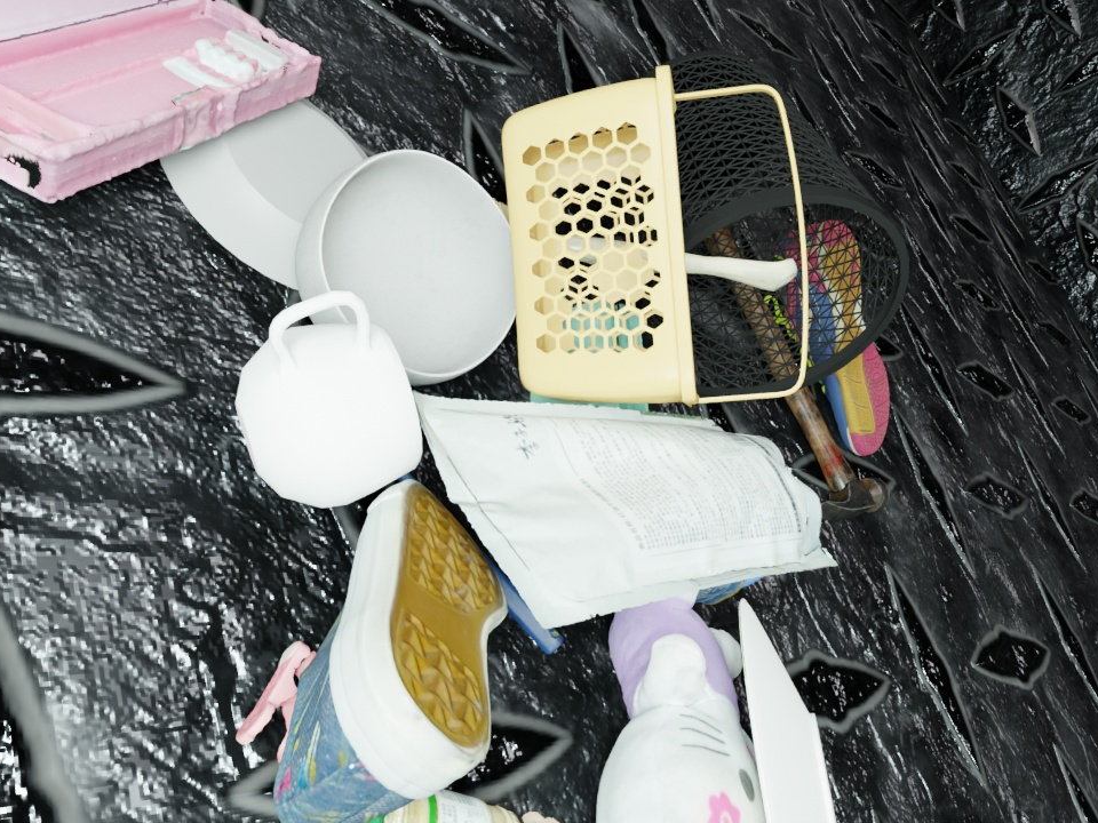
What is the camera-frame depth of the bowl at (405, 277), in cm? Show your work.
Opposite edges: (412, 149), (412, 384)
Physical size parallel to the image plane ≈ 13.9 cm
Size in pixels = 384 - 149 = 235 px
Focal length ≈ 1050 px
Depth = focal length * physical size / size in pixels = 1050 * 13.9 / 235 = 62.1 cm
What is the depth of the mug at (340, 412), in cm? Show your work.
Opposite edges: (286, 307), (362, 499)
Physical size parallel to the image plane ≈ 9.9 cm
Size in pixels = sqrt((362 - 286)^2 + (499 - 307)^2) = 206 px
Depth = focal length * physical size / size in pixels = 1050 * 9.9 / 206 = 50.5 cm
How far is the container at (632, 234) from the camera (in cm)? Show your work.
Opposite edges: (659, 66), (659, 404)
Physical size parallel to the image plane ≈ 20.0 cm
Size in pixels = 404 - 66 = 338 px
Depth = focal length * physical size / size in pixels = 1050 * 20.0 / 338 = 62.1 cm
